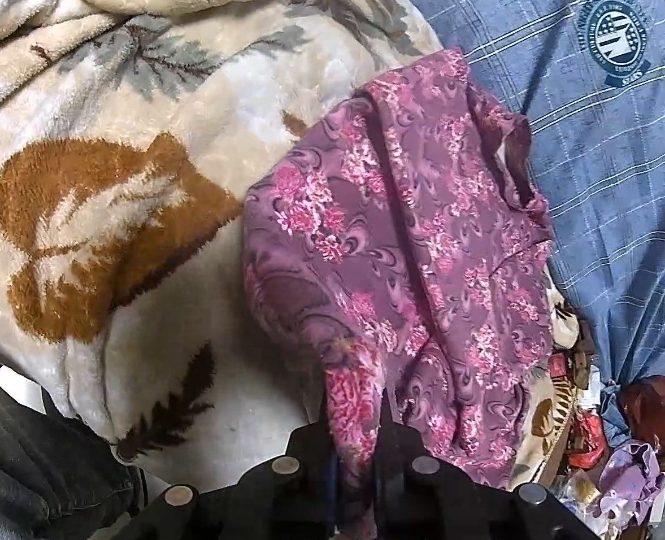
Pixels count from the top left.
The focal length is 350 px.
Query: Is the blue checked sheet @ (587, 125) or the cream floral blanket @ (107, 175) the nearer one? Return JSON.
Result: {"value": "cream floral blanket"}
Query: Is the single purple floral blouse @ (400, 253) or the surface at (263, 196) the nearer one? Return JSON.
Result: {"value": "surface at (263, 196)"}
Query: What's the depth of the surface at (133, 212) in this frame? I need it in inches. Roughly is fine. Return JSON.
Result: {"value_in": 6}
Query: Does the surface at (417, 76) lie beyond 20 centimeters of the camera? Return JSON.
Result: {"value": true}
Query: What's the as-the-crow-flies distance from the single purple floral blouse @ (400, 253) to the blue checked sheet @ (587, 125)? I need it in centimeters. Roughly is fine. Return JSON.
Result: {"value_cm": 41}
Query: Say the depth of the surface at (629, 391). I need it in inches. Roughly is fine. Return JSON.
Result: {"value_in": 27}
